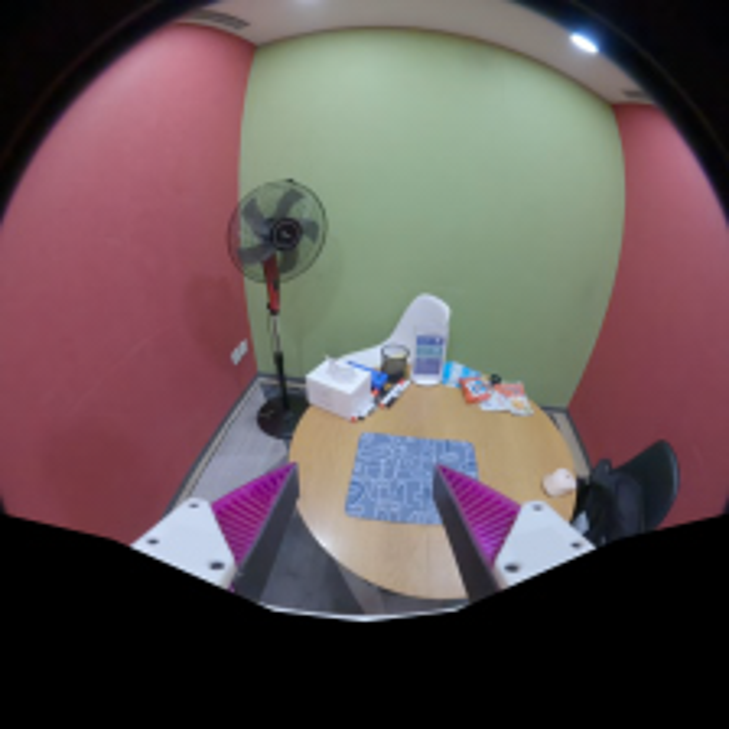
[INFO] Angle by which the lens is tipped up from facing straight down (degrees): 57
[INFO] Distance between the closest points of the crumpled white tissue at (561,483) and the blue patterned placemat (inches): 7.2
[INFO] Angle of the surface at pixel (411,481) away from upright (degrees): 90
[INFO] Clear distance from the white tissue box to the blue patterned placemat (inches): 2.6
